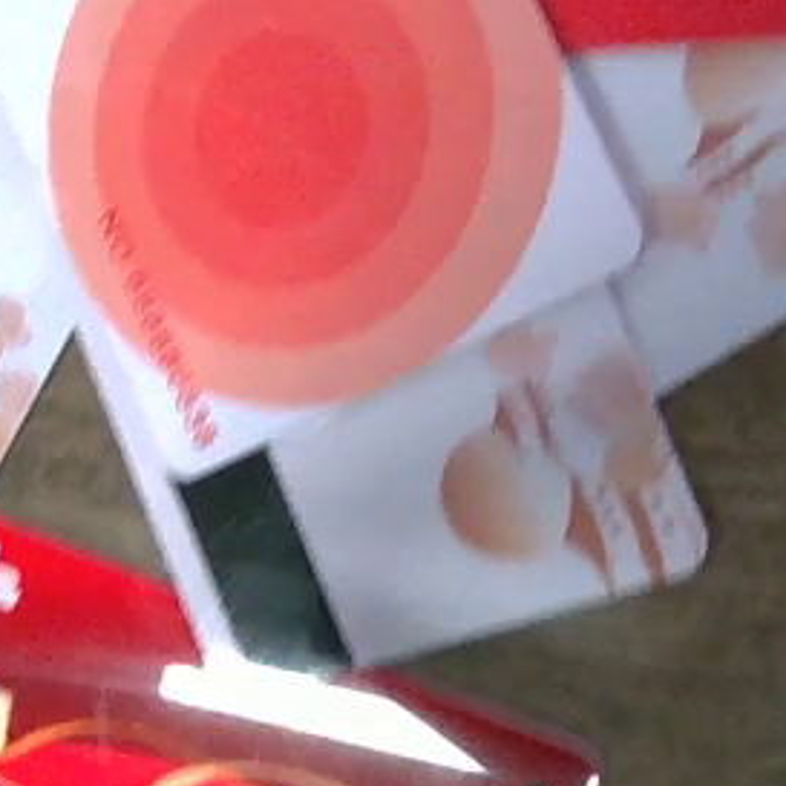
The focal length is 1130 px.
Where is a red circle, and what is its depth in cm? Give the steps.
Pixel: (306, 113)
Endpoints: (65, 232), (534, 6)
Apparent size = √((534 − 65)² + (232 − 6)²) = 521 px
Real size ≈ 5.4 cm
Depth = focal length × real size / apparent size = 1130 × 5.4 / 521 = 11.7 cm
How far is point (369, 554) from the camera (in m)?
0.11
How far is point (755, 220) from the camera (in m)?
0.09
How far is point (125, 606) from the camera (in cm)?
13.0
